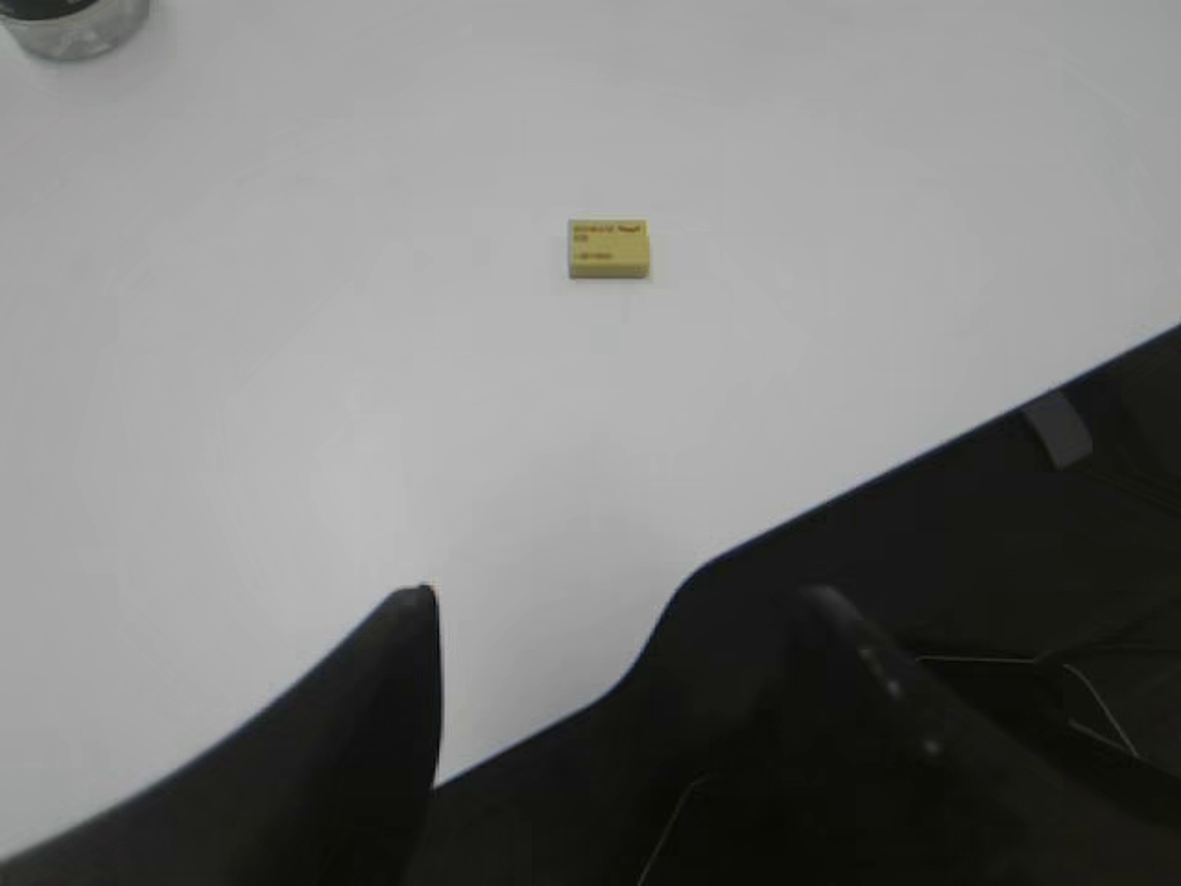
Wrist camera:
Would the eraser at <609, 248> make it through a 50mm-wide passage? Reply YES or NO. YES
